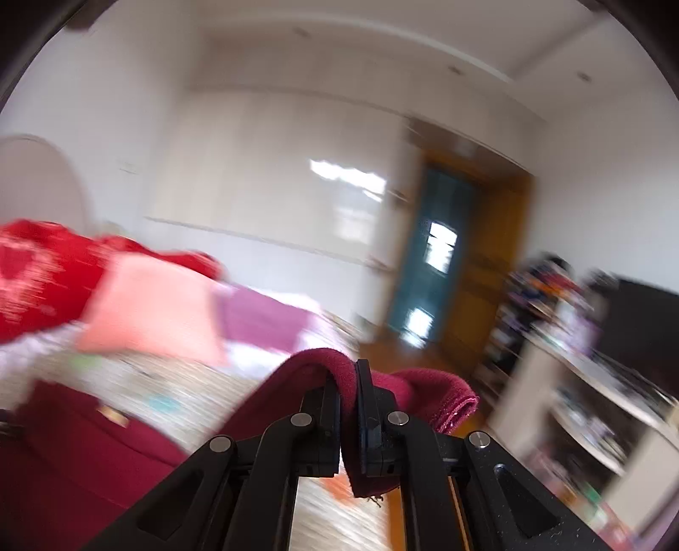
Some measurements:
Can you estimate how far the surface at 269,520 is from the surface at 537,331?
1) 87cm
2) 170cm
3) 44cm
2
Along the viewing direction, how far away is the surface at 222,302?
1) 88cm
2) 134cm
1
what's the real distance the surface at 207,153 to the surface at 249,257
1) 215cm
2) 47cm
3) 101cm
3
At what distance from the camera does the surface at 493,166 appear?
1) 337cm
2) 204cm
2
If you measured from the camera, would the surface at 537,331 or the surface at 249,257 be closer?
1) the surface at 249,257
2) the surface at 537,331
2
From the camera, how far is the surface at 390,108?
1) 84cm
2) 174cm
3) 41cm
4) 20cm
2
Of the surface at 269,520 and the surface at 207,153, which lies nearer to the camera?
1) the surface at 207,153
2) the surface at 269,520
2
